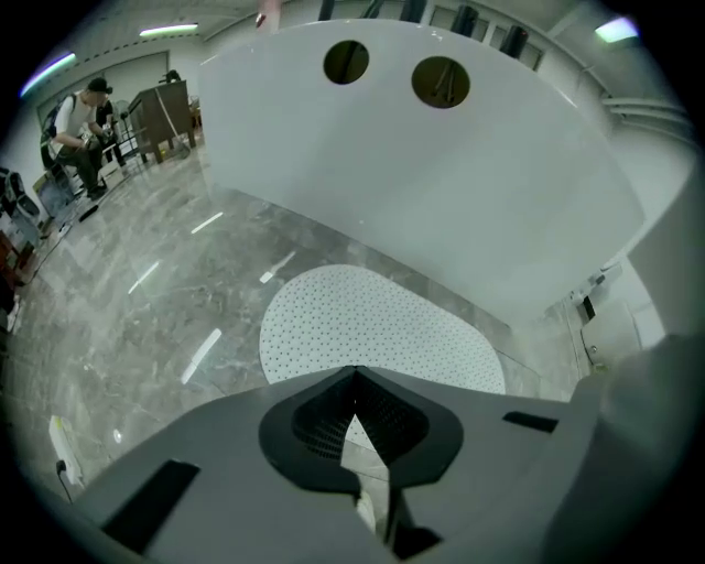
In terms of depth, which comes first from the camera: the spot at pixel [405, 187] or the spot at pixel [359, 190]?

the spot at pixel [405, 187]

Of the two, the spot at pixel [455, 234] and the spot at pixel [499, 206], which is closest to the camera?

the spot at pixel [499, 206]

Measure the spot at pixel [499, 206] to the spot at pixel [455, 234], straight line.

~12.3cm

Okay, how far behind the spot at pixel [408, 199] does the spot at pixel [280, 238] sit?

~11.0cm

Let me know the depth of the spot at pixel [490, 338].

~42.4cm

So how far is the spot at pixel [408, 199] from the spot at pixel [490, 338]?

~48.5cm

